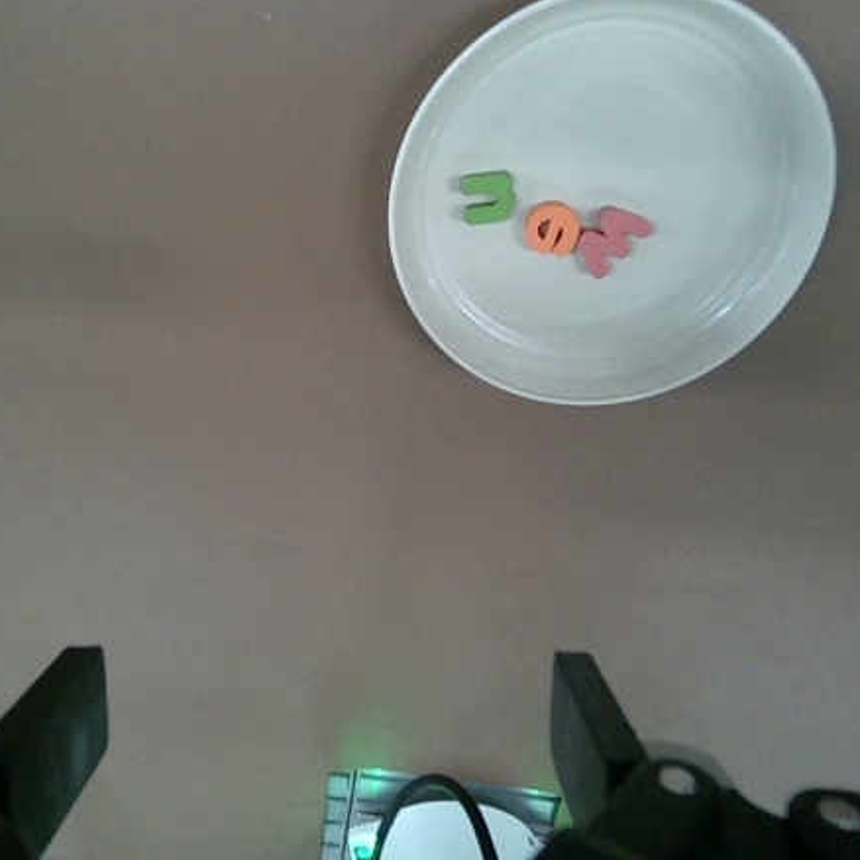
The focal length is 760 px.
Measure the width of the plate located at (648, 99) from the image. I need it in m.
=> about 0.198 m
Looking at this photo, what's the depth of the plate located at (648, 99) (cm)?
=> about 33.6 cm
